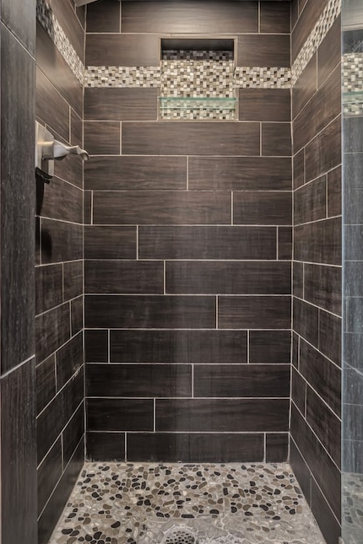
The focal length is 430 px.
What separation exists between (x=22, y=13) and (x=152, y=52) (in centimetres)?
147

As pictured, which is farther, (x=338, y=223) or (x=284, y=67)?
(x=284, y=67)

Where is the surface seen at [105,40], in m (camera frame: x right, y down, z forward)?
(-0.38, -1.18, 2.07)

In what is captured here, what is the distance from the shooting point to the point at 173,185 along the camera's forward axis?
2144 mm

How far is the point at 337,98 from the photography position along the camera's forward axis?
147 cm

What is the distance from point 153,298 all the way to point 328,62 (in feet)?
4.38

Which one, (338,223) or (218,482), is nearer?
(338,223)

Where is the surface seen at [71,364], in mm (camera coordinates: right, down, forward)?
(-500, 415, 1997)

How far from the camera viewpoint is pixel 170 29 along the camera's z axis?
6.78 feet

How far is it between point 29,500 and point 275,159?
180 cm

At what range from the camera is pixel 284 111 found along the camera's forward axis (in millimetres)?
2126

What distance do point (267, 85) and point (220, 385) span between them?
5.10 ft

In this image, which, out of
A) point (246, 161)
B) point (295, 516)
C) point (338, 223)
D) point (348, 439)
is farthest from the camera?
point (246, 161)

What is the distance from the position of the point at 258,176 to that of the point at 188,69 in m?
0.67

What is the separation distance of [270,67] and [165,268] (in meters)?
1.17

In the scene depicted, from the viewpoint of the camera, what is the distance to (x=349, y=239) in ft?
2.70

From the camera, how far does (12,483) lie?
795 millimetres

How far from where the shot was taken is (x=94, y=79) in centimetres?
209

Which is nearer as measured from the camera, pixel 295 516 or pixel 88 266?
pixel 295 516

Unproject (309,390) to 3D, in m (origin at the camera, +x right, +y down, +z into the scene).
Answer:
(0.55, 0.51, 1.89)

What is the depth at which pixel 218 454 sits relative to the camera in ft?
7.40

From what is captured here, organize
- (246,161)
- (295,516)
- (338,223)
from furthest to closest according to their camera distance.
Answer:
(246,161) > (295,516) > (338,223)

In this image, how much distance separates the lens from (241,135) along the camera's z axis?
6.99 feet
